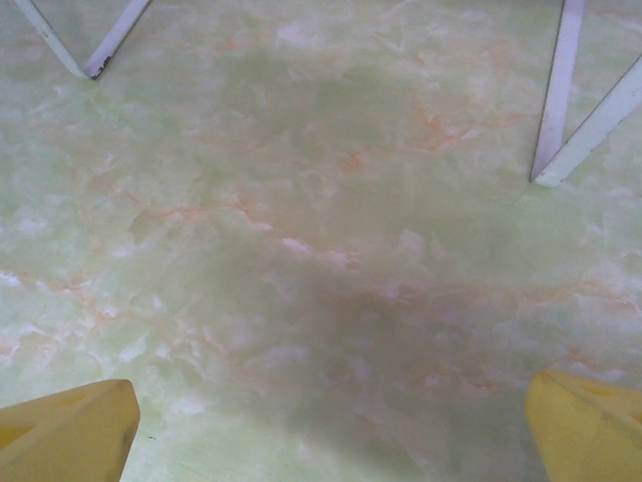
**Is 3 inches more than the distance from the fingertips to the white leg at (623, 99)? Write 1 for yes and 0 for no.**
0

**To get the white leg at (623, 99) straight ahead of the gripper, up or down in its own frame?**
up

